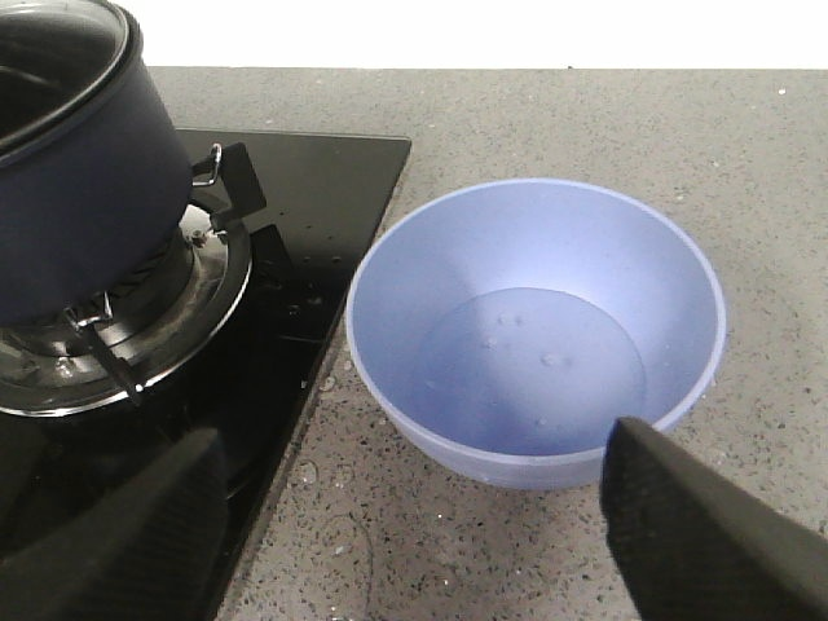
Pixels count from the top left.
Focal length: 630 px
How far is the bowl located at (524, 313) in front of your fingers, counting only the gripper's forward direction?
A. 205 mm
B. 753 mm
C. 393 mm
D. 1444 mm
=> A. 205 mm
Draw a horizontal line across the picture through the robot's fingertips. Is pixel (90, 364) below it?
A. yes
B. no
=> B. no
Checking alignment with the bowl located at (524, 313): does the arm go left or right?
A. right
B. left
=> A. right
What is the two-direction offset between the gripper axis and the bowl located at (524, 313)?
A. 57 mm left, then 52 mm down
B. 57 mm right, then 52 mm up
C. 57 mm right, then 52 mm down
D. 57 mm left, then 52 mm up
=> C. 57 mm right, then 52 mm down
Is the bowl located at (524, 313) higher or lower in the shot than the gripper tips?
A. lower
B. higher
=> B. higher
